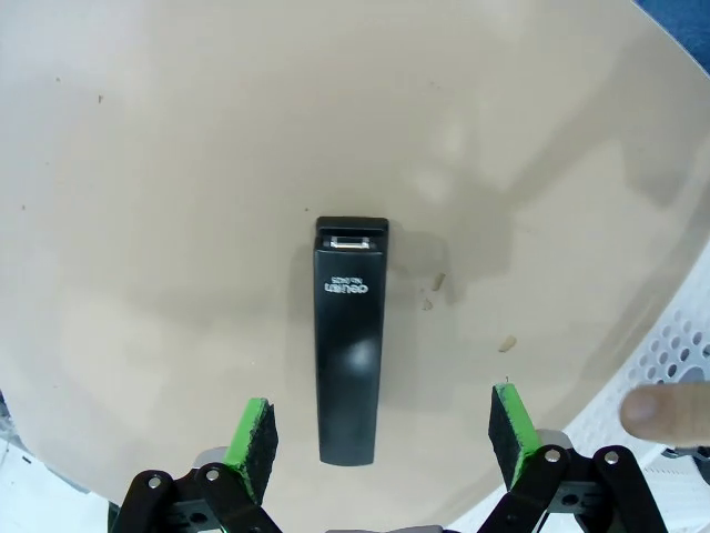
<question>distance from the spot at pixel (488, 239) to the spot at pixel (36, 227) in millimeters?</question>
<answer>261 millimetres</answer>
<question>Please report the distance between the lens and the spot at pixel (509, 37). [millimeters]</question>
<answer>136 millimetres</answer>
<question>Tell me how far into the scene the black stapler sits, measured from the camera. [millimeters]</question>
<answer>163 millimetres</answer>
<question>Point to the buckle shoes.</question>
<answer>No buckle shoes in this image</answer>
